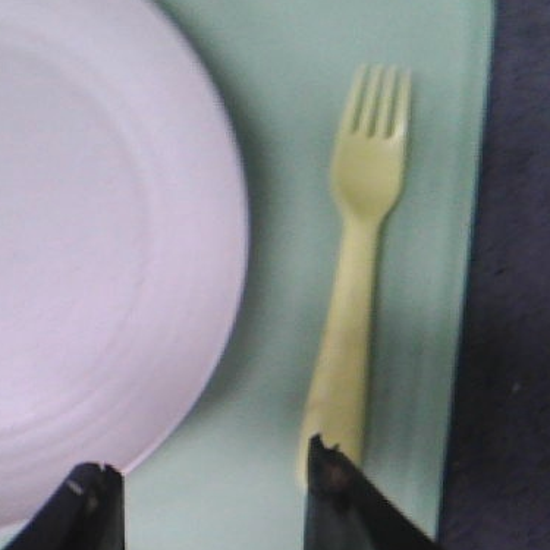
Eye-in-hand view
Tell me if the fork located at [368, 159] is further right than the fingers.
1. No
2. Yes
2. Yes
Teleop check — nudging the hand 110 millimeters forward, would it still be short of the fork?
1. Yes
2. No
1. Yes
Find the depth of the plate located at [19, 217].
1. 276 millimeters
2. 1306 millimeters
3. 464 millimeters
4. 778 millimeters
1. 276 millimeters
Checking alignment with the plate located at [19, 217]: does the arm go left or right?
1. left
2. right
1. left
Are the gripper fingertips closer than 300 millimeters to the light-green tray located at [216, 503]?
1. No
2. Yes
2. Yes
